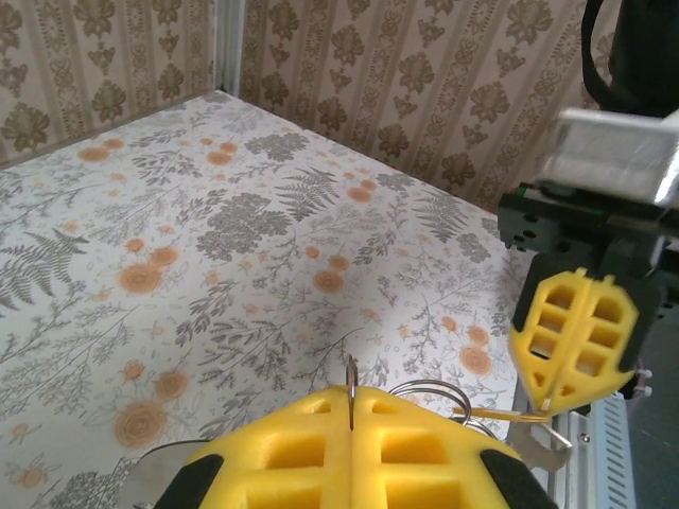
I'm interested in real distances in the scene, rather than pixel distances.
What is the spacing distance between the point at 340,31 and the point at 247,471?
0.832m

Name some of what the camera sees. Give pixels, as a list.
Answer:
- thin metal ring (350,380)

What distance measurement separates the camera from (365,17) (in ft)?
2.394

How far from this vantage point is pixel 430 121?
77.7 cm

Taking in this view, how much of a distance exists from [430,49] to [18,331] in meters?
0.706

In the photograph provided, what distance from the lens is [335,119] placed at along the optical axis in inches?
34.04

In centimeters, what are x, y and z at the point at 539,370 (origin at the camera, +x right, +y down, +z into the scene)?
(8.7, 5.1, 18.3)

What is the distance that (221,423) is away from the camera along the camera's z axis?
14.61 inches

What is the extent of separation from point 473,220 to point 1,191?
69.1 cm

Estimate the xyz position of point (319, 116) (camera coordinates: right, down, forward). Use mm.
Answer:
(-49, -295, 877)

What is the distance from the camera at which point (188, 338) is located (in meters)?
0.426

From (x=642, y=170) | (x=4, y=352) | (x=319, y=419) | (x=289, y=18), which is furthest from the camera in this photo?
(x=289, y=18)

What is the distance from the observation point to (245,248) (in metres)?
0.542

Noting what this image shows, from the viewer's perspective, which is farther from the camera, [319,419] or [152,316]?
[152,316]

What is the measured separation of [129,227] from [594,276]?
513 mm

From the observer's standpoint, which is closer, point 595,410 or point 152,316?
point 152,316

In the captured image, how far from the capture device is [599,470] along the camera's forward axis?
0.423 m

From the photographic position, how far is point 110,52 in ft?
2.144
